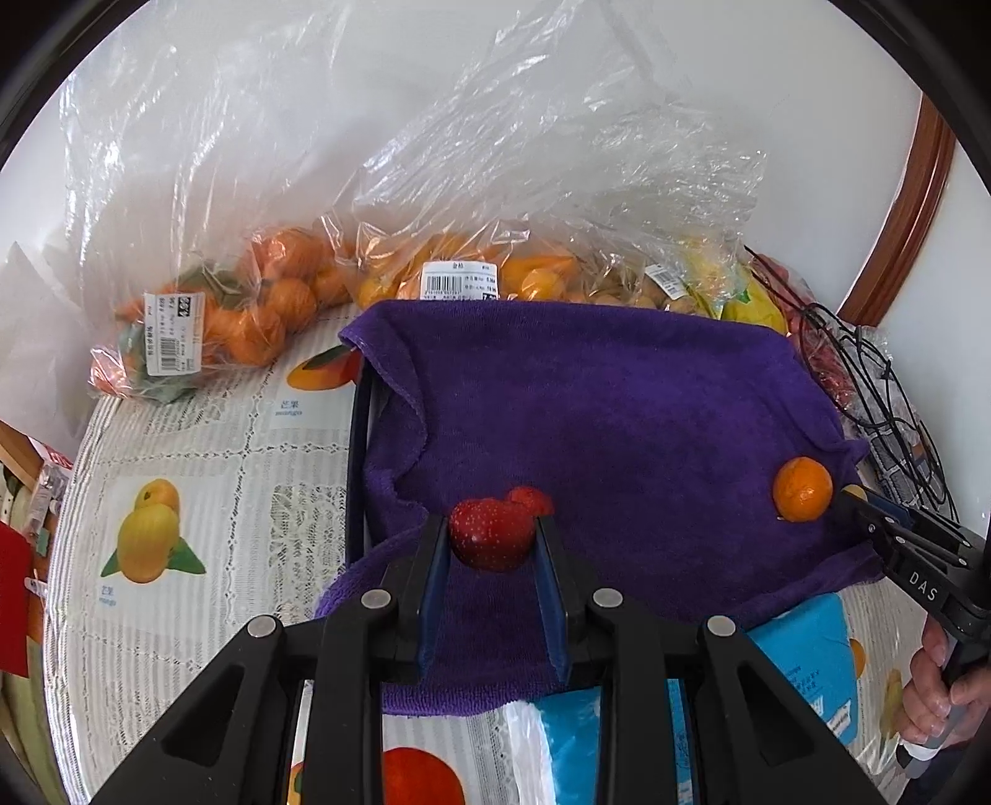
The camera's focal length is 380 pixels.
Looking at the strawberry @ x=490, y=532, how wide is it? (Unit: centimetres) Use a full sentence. A grasp on the strawberry @ x=490, y=532 requires a jaw opening of about 2.4 cm.
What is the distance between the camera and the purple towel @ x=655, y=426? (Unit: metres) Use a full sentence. The range from the camera to the purple towel @ x=655, y=426 is 0.225 m.
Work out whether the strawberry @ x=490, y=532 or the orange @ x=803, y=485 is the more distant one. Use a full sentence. Comparing the orange @ x=803, y=485 and the strawberry @ x=490, y=532, the more distant object is the orange.
